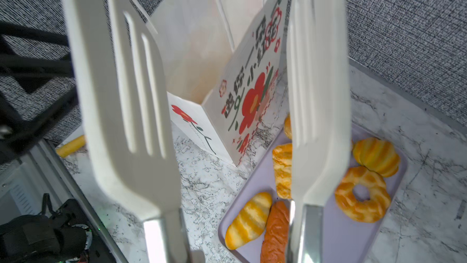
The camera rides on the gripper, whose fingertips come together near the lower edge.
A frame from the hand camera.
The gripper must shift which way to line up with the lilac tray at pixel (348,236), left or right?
Right.

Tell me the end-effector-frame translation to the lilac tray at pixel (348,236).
0.214 metres right; 0.218 metres down; 0.191 metres forward.

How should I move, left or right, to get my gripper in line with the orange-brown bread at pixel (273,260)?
Right.

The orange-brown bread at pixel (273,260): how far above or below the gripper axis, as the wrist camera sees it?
0.231 metres down.

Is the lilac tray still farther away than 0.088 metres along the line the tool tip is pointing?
Yes.

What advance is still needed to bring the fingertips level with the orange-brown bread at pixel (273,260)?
0.151 metres.

